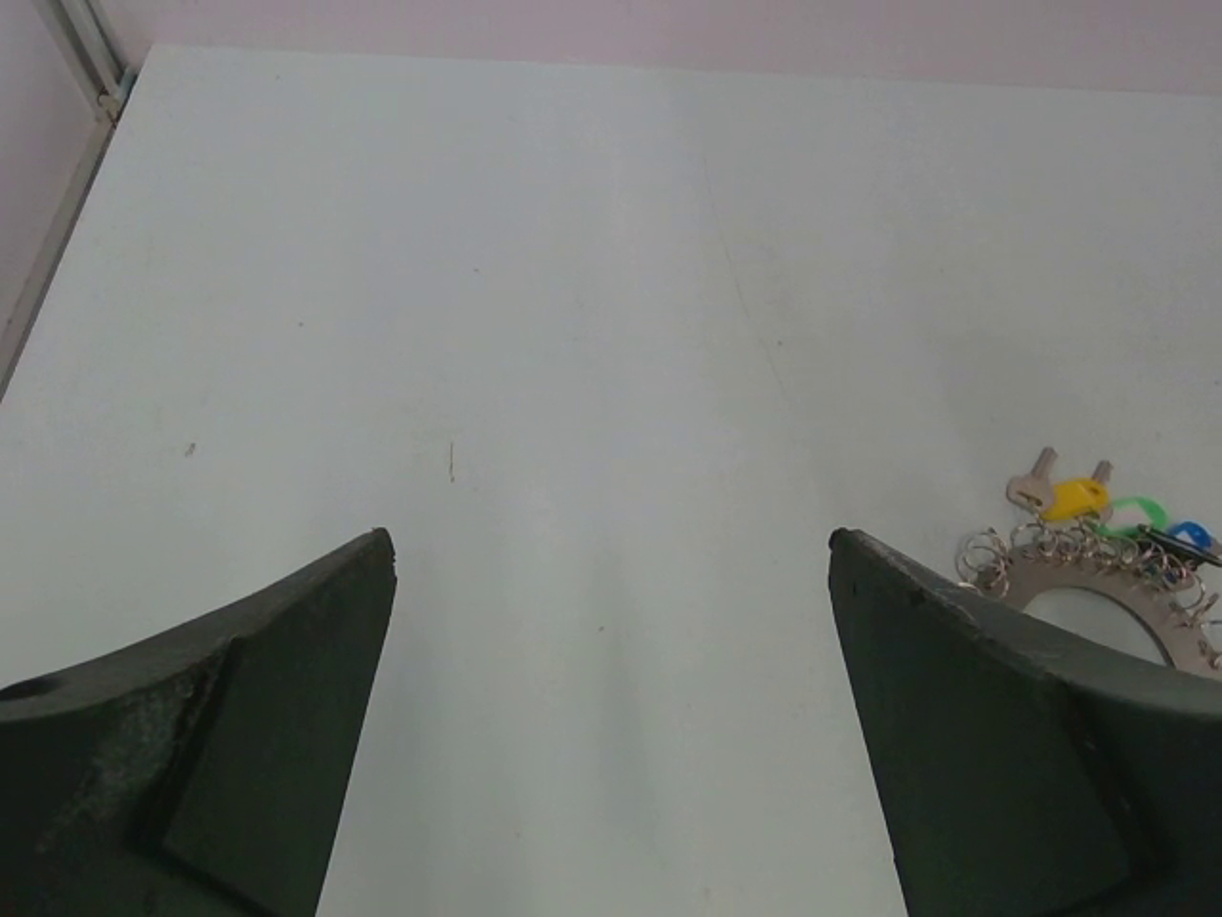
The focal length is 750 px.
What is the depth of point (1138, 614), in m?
0.407
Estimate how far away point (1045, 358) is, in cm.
50.4
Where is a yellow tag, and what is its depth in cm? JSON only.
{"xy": [1075, 497], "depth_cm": 43.8}
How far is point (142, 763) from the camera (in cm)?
7.2
